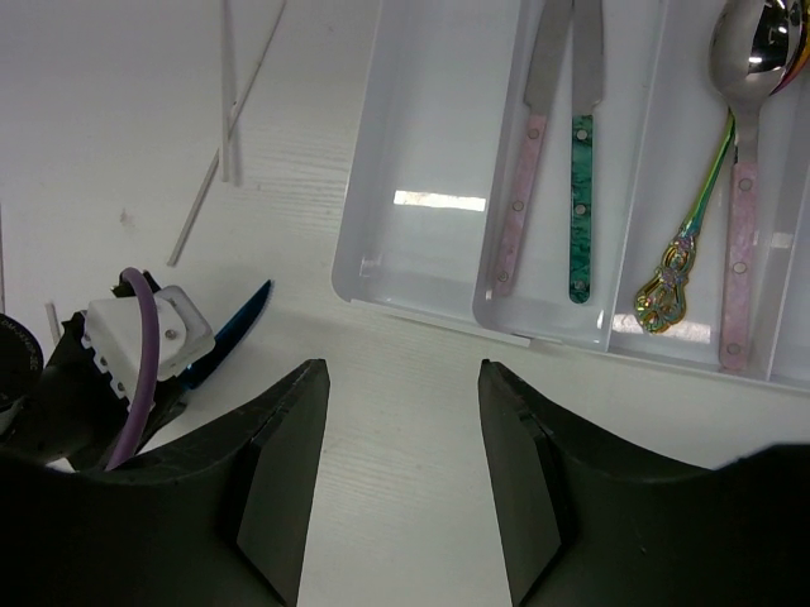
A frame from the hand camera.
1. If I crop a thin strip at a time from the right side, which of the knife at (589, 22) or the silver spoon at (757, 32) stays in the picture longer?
the knife
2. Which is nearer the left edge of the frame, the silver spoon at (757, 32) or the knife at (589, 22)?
the knife
